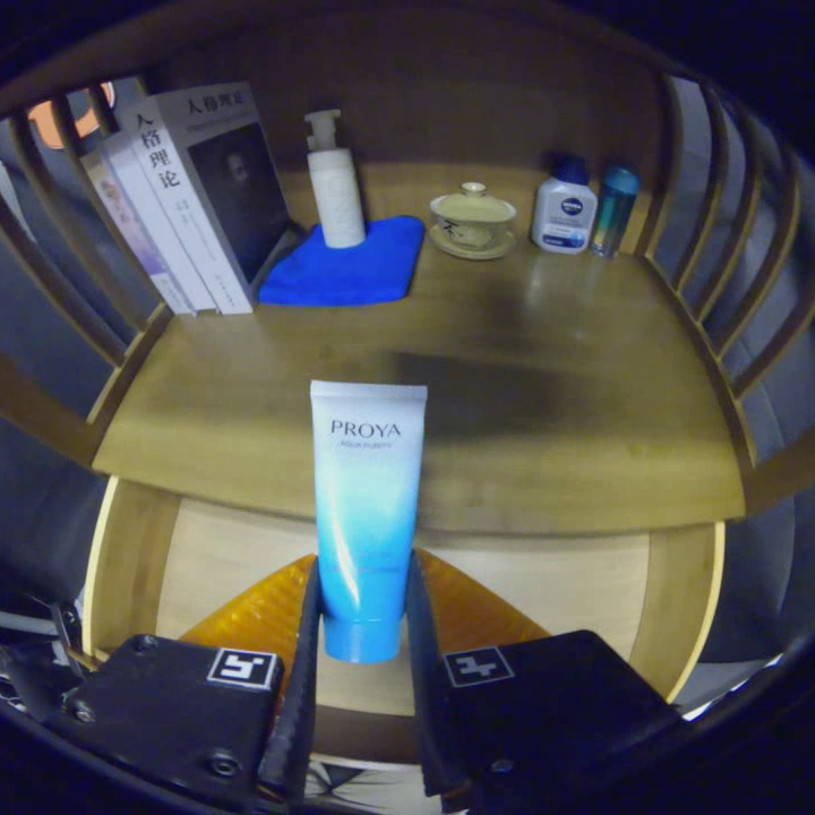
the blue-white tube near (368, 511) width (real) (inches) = 1.3
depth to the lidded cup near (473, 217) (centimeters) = 26.7
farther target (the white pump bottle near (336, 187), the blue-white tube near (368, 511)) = white pump bottle
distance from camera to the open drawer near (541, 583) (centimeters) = 26.0
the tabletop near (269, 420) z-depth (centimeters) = 24.4
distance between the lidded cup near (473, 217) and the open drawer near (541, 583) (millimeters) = 373
